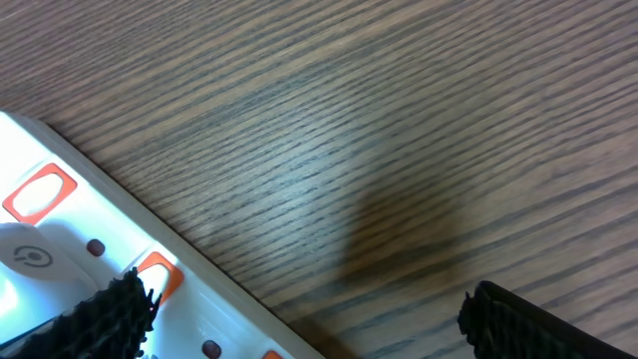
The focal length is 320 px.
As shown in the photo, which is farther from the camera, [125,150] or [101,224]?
[125,150]

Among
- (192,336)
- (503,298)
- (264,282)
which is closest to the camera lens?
(503,298)

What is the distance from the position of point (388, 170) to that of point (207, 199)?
0.074 meters

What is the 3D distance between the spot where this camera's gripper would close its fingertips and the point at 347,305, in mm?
36

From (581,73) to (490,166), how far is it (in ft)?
0.165

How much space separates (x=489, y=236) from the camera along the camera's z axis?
12.3 cm

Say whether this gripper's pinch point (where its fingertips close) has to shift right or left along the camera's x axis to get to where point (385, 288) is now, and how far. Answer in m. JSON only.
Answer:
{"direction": "right", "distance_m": 0.027}

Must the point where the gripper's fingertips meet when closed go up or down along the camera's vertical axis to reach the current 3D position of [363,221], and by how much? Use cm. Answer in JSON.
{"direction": "up", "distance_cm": 1.8}

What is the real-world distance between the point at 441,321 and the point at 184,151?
0.122m

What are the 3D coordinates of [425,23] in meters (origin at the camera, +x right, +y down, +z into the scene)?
(0.044, -0.063, 0.131)

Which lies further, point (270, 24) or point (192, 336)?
point (270, 24)

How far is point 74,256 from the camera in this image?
0.362 ft

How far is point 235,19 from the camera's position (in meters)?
0.138

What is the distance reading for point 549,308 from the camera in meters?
0.119

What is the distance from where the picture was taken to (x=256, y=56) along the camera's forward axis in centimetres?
13.6

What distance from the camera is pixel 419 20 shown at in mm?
131

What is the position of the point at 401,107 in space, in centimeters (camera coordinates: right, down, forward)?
(3.4, -2.8, 12.9)

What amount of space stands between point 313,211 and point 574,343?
8.6 cm

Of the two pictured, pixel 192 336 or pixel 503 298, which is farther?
pixel 192 336

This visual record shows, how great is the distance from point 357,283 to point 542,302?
6.9cm

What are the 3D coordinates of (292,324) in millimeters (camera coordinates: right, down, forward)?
(-9, 58, 127)

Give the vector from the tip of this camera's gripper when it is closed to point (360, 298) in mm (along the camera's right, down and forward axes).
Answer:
(17, 12, 30)

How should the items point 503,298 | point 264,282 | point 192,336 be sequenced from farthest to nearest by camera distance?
point 264,282 > point 192,336 > point 503,298

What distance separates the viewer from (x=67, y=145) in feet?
0.445

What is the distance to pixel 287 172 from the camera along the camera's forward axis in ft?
0.430

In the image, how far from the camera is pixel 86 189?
4.66 inches

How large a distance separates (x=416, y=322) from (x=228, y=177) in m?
0.093
